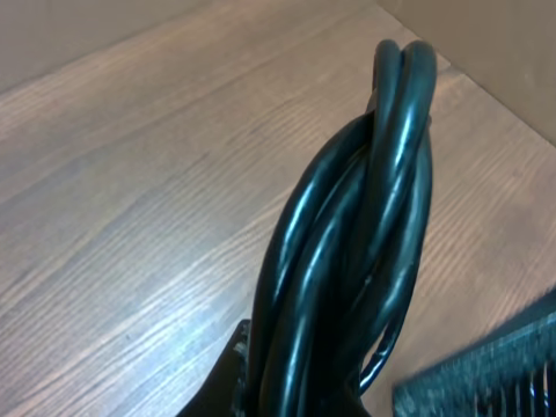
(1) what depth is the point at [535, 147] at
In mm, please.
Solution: 667 mm
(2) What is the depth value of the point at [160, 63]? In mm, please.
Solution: 610 mm
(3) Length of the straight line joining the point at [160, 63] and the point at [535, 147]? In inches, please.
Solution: 26.4 in
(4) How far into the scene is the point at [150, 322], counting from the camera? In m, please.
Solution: 0.441 m
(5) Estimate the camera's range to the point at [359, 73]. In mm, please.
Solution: 675 mm
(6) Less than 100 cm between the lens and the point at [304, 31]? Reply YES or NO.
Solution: YES
